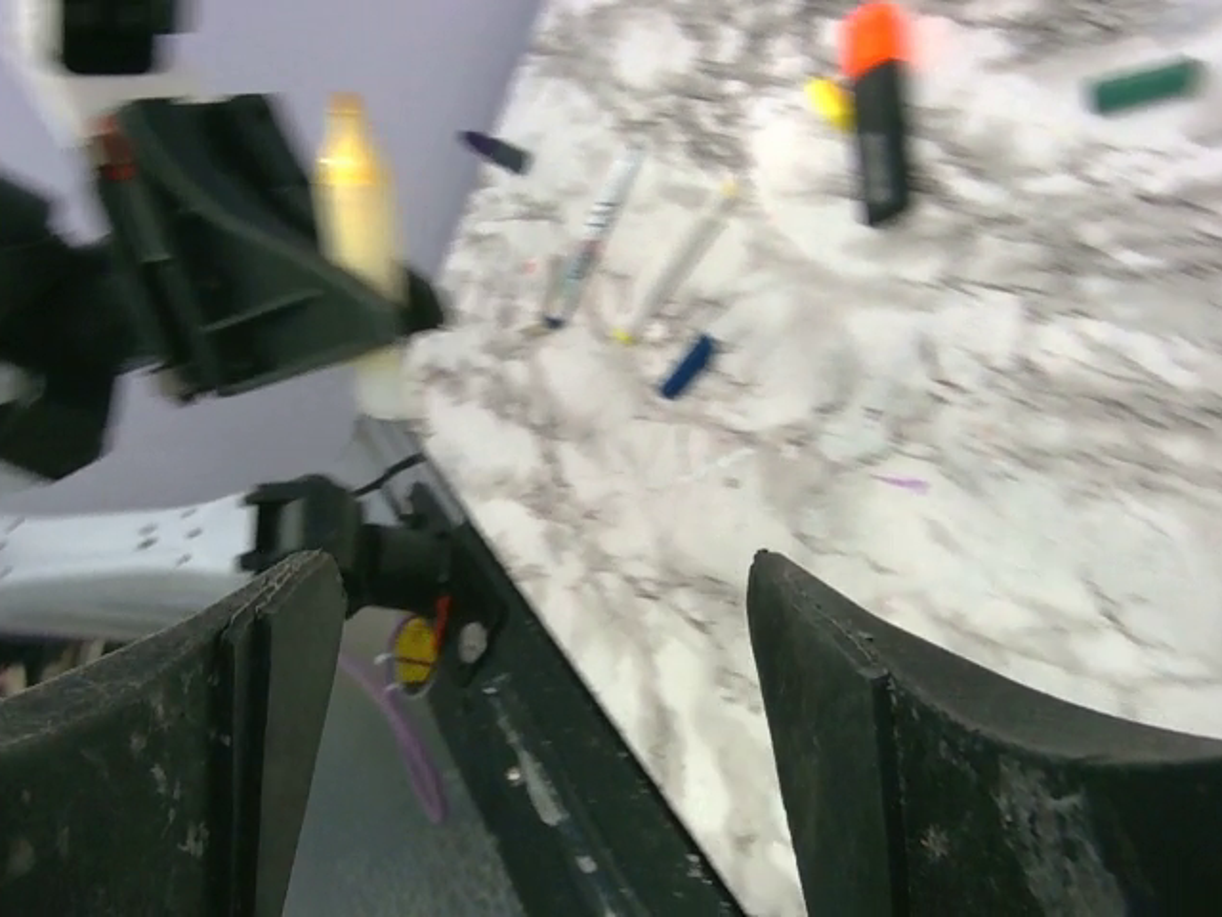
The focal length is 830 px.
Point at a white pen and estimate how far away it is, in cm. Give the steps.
Location: (682, 262)
Opposite edges: (623, 342), (736, 188)
Size in the image = sqrt((736 - 623)^2 + (342 - 188)^2) = 191 px
True size ≈ 11.0 cm
Distance from the camera = focal length * true size / size in the image = 830 * 11.0 / 191 = 47.8 cm
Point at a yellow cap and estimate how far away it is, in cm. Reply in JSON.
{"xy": [350, 163], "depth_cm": 24.7}
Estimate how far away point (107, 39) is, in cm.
28.2
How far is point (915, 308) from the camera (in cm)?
34.7
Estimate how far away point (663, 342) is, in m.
0.481
